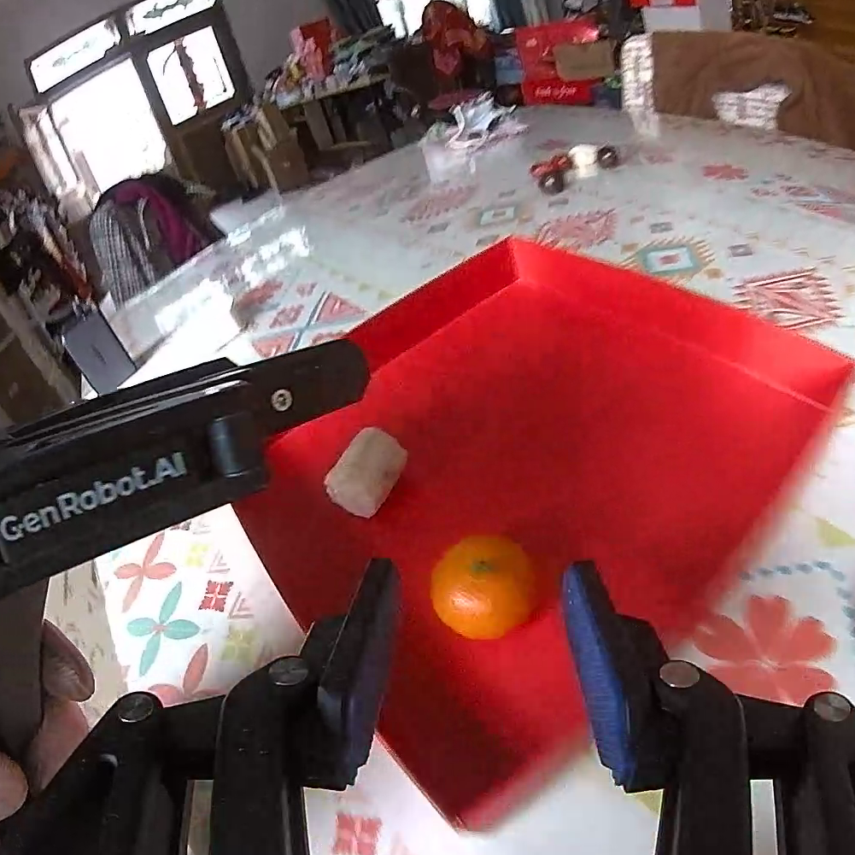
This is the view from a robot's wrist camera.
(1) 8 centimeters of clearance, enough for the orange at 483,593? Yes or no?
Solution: yes
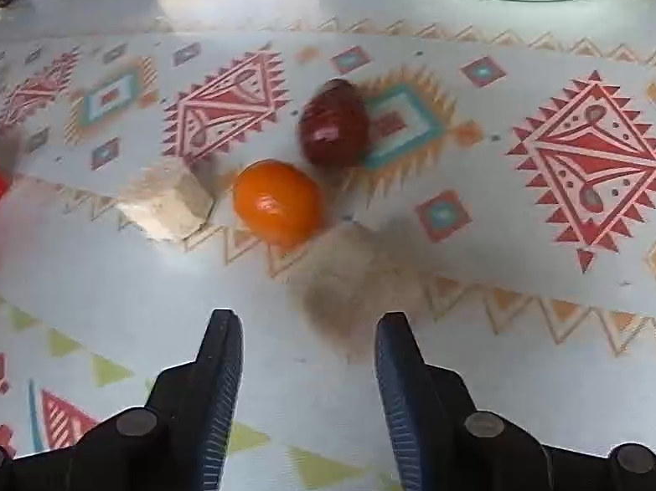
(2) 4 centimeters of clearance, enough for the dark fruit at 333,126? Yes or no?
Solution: yes
